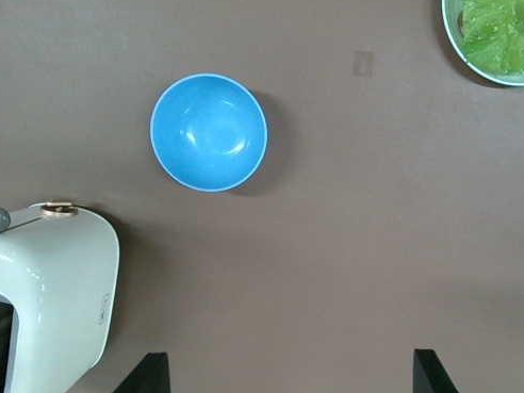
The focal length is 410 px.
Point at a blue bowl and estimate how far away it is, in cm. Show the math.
Pixel: (208, 124)
Edge pixels: (208, 74), (208, 191)
Span in pixels = 191 - 74 = 117 px
Actual span ≈ 13.6 cm
Distance from the camera = focal length · actual span / span in pixels = 410 · 13.6 / 117 = 47.7 cm
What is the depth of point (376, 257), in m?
0.56
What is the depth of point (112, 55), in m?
0.51
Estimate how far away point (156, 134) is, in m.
0.48
